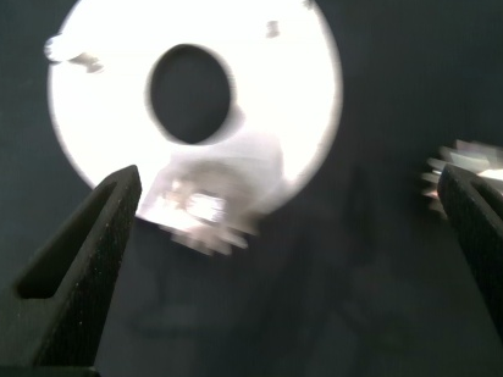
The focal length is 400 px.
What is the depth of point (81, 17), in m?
0.187
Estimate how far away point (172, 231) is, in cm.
21.1
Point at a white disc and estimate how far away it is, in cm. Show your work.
Position in the image: (246, 18)
Edge pixels: (50, 99), (340, 99)
Size in pixels = 340 - 50 = 290 px
Physical size ≈ 14.2 cm
Depth = focal length * physical size / size in pixels = 400 * 14.2 / 290 = 19.6 cm
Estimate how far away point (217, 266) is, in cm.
21.4
